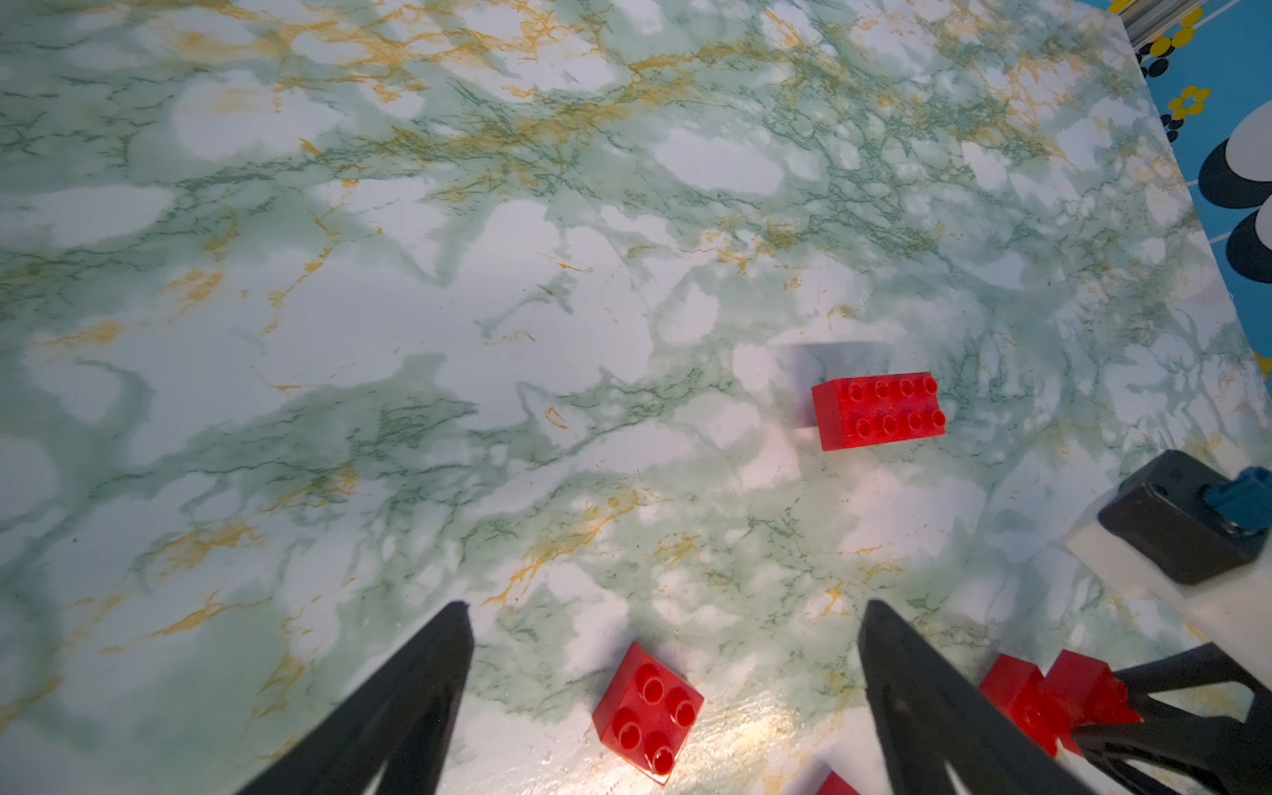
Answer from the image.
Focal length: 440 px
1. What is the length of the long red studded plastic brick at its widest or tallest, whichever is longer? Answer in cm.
The real-world length of the long red studded plastic brick comes to approximately 6.5 cm.
